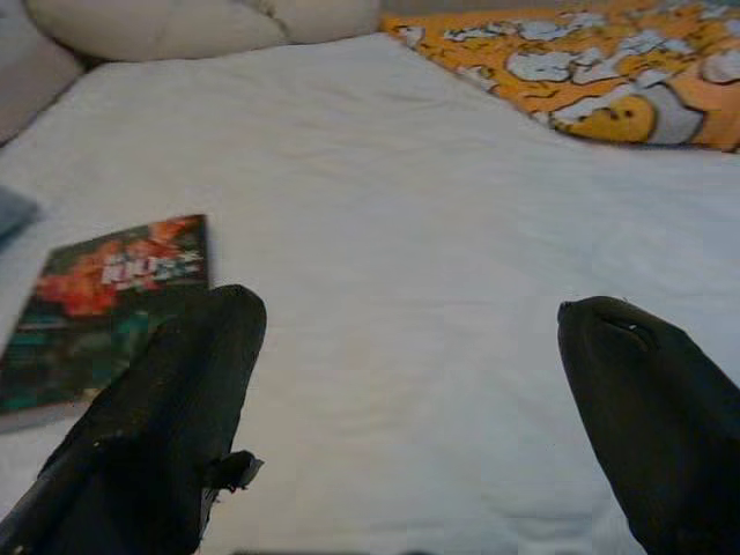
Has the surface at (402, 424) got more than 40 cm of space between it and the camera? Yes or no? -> No
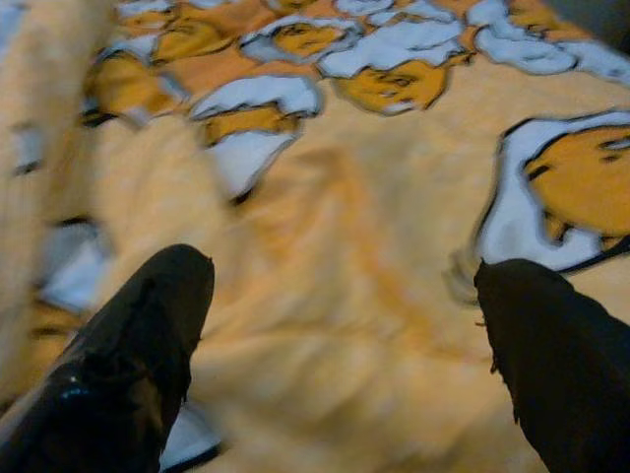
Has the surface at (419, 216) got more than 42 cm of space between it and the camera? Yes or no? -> No
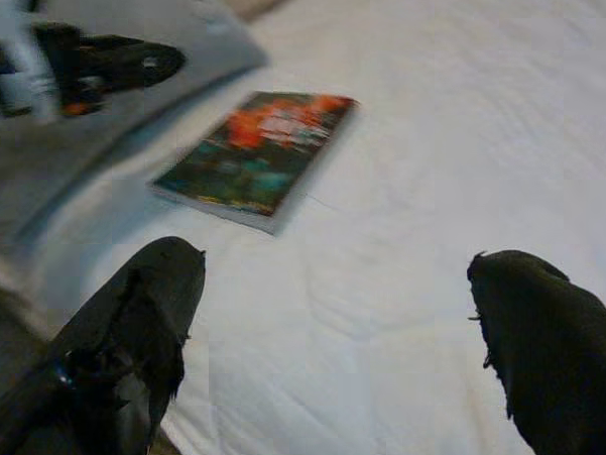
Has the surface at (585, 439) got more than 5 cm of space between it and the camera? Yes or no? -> Yes
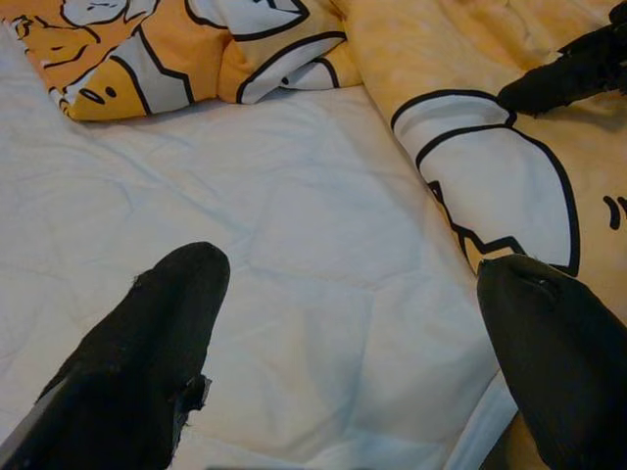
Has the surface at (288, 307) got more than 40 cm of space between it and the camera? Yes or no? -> No
